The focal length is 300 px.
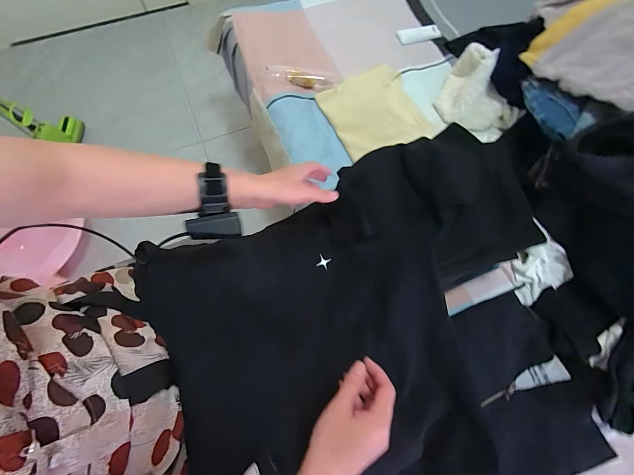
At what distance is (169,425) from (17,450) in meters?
0.184

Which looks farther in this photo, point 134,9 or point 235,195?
point 134,9

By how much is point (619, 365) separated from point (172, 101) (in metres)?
1.609

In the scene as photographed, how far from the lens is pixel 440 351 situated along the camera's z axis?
51.0 cm

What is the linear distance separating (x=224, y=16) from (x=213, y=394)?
0.962 meters

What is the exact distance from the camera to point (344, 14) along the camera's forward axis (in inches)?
34.05

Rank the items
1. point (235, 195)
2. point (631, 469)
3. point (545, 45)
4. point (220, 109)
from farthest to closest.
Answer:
1. point (220, 109)
2. point (545, 45)
3. point (631, 469)
4. point (235, 195)

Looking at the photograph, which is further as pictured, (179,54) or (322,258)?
(179,54)

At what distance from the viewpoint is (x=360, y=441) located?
0.290 metres

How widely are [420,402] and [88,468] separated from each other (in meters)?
0.429

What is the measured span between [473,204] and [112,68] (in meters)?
1.711

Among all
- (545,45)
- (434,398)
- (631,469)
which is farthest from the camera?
(545,45)

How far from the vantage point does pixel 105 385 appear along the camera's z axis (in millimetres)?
297

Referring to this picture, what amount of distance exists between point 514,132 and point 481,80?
15.0 centimetres

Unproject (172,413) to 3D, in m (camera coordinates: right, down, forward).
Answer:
(-0.171, 0.208, 0.351)

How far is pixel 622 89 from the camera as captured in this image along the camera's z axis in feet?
1.801

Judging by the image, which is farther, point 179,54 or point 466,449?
point 179,54

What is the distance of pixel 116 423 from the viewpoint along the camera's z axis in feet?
0.960

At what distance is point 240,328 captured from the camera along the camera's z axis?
0.537m

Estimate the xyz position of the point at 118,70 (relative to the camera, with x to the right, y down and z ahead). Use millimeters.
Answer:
(-947, -796, 1419)

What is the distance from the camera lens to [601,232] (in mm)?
590

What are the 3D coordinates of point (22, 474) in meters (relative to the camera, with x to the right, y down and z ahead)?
(-0.179, 0.144, 0.180)

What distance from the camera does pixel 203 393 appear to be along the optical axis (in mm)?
499
